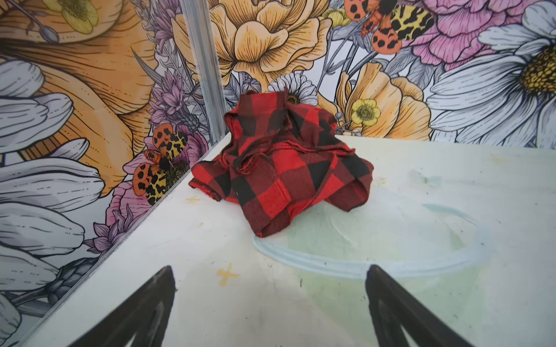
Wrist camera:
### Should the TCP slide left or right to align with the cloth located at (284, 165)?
right

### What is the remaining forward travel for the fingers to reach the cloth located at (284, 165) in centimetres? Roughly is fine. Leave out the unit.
16

